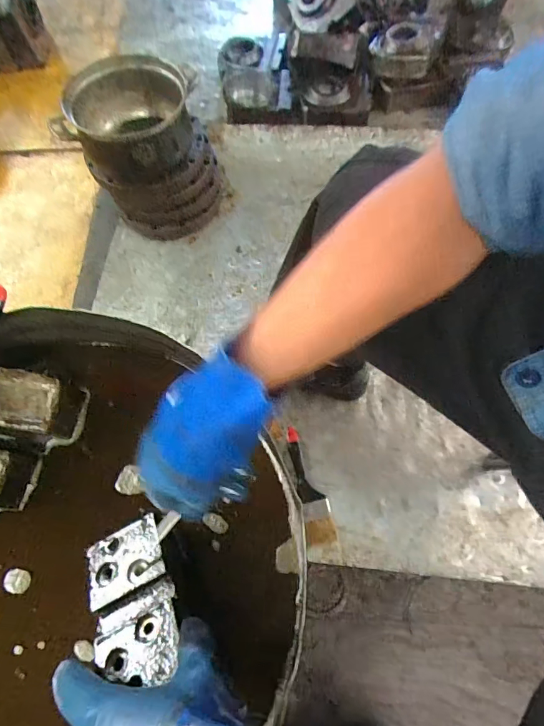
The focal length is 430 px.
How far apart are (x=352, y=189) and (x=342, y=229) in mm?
112

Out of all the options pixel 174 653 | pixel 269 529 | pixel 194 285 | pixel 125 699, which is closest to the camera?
pixel 125 699

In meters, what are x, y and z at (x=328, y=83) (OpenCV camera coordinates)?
(0.176, -0.869, 1.333)

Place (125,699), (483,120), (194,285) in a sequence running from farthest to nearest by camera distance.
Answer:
(194,285) > (125,699) > (483,120)

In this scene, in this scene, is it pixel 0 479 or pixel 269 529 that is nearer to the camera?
pixel 0 479

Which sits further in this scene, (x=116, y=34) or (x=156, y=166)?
(x=116, y=34)

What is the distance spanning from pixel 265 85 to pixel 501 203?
4.316 feet

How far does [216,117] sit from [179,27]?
2.038 ft

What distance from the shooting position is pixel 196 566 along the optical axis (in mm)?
635

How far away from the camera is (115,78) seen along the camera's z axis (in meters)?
0.933

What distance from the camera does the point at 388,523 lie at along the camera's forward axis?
2.477 feet

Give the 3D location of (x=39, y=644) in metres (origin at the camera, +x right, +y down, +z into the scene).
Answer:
(-0.245, 0.296, 0.451)

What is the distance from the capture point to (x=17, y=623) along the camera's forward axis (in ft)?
1.507

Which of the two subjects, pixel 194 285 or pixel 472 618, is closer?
pixel 472 618

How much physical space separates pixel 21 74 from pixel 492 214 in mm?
1727

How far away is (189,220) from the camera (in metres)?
1.068

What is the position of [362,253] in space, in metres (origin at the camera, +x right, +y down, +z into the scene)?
(0.061, -0.073, 0.286)

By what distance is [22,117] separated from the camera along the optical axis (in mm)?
1348

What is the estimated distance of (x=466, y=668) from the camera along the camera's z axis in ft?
2.238

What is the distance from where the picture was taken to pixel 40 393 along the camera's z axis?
47.9cm

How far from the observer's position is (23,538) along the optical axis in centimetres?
50.8

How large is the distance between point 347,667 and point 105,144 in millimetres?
1023

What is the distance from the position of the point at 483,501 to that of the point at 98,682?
682 millimetres
